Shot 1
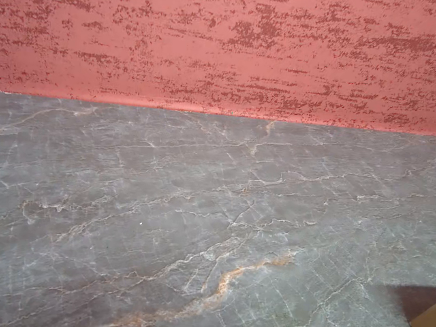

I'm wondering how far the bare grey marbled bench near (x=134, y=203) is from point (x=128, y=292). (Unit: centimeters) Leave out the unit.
9.0

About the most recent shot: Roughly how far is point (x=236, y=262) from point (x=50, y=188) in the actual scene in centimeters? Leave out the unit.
19.3

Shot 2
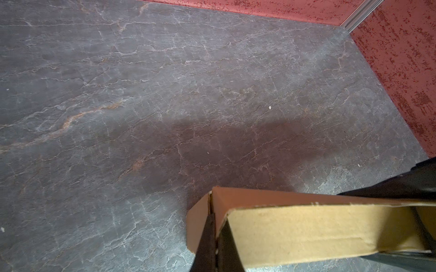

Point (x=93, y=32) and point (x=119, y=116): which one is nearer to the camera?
point (x=119, y=116)

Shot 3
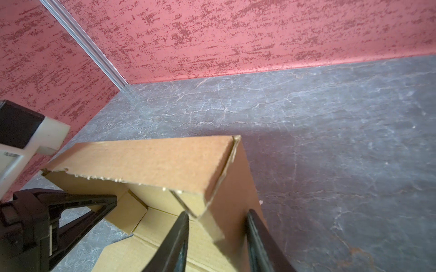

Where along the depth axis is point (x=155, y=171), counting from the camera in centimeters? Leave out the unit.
8.9

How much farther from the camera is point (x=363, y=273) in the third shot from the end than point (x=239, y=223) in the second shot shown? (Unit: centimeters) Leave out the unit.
16.9

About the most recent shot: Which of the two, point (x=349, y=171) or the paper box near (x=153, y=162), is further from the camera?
point (x=349, y=171)

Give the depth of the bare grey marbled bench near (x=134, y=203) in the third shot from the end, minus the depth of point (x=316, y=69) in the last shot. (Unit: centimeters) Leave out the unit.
-4.5

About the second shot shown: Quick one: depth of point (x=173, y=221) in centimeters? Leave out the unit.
21.3

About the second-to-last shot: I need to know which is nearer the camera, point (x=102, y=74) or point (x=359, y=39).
point (x=102, y=74)

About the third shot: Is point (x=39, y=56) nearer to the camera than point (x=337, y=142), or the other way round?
point (x=337, y=142)

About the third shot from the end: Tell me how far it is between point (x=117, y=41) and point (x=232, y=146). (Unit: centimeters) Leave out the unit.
21.2

